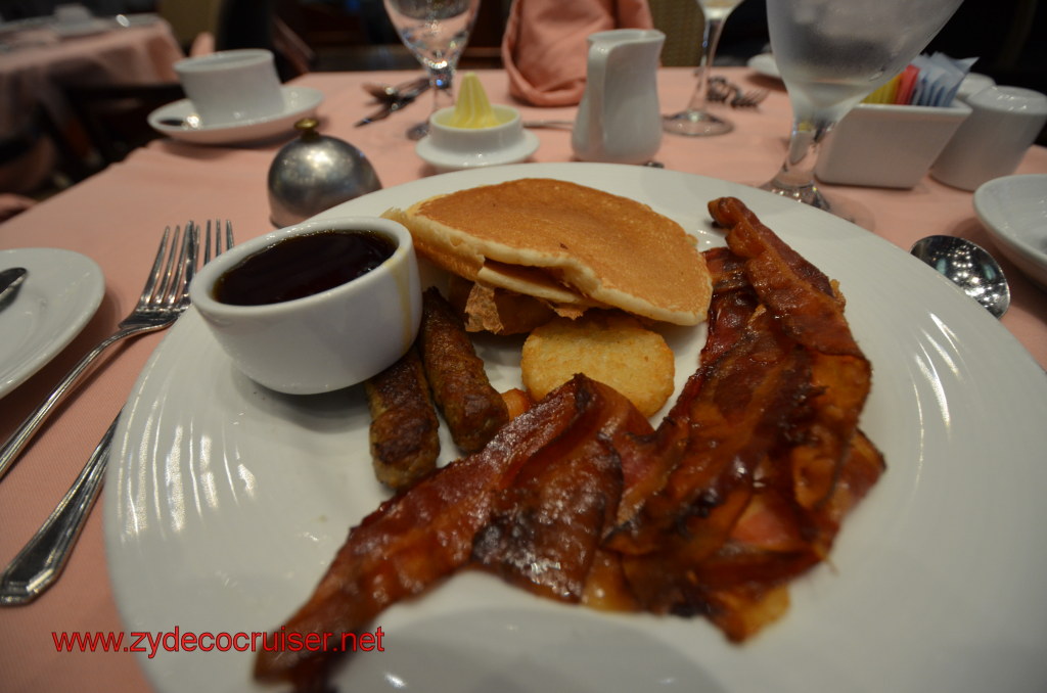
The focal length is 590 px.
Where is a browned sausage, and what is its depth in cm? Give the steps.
Pixel: (459, 377)
Edge pixels: (427, 289), (484, 444)
Size in the image = sqrt((484 - 427)^2 + (444 - 289)^2) = 165 px
Physical size ≈ 5.3 cm
Distance from the camera = focal length * physical size / size in the image = 590 * 5.3 / 165 = 19.0 cm
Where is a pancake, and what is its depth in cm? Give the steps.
Pixel: (563, 247)
Edge pixels: (391, 210), (708, 278)
Size in the image = sqrt((708 - 391)^2 + (278 - 210)^2) = 324 px
Physical size ≈ 12.2 cm
Distance from the camera = focal length * physical size / size in the image = 590 * 12.2 / 324 = 22.2 cm
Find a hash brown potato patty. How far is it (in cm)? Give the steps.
Pixel: (600, 357)
Edge pixels: (524, 347), (674, 367)
Size in the image = sqrt((674 - 524)^2 + (367 - 347)^2) = 151 px
Physical size ≈ 5.4 cm
Distance from the camera = focal length * physical size / size in the image = 590 * 5.4 / 151 = 21.1 cm
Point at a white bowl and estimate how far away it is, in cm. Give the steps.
Pixel: (321, 317)
Edge pixels: (215, 334), (420, 298)
Size in the image = sqrt((420 - 215)^2 + (334 - 298)^2) = 208 px
Physical size ≈ 6.6 cm
Distance from the camera = focal length * physical size / size in the image = 590 * 6.6 / 208 = 18.7 cm
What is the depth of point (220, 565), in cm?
14.8
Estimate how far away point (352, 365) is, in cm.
19.4
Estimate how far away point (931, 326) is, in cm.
19.9
